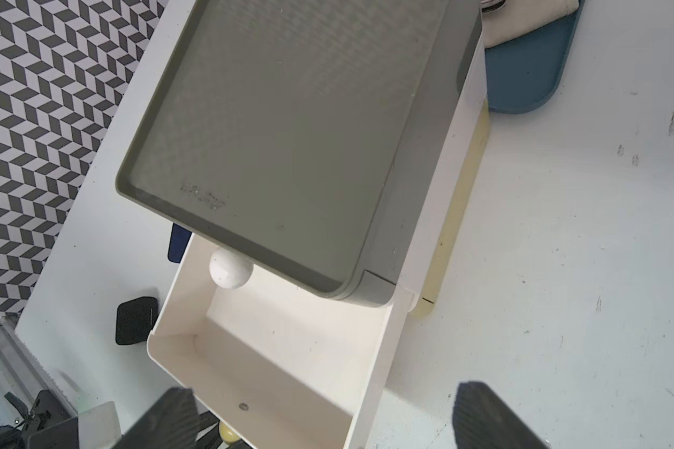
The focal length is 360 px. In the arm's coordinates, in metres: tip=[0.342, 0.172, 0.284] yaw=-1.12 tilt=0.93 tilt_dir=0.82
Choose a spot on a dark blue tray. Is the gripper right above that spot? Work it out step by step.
Dark blue tray: at (527, 61)
Where the gripper would land: (436, 363)
Gap right in the image ≈ 0.122 m
Gap up in the image ≈ 0.264 m
Image right, in the arm's axes = (cos(yaw), sin(yaw)) = (cos(-1.12), sin(-1.12)) = (0.436, -0.900)
Image up, in the arm's axes = (-sin(yaw), cos(yaw)) = (0.900, 0.436)
Move = gap right × image right + gap up × image up = 0.122 × (0.436, -0.900) + 0.264 × (0.900, 0.436) = (0.291, 0.005) m
Goal = tip + move = (0.342, 0.172) + (0.291, 0.005) = (0.633, 0.177) m
Length of the move = √(0.291² + 0.005²) = 0.291 m
Lined up (within 0.02 m)? 0.291 ≥ 0.02, so no
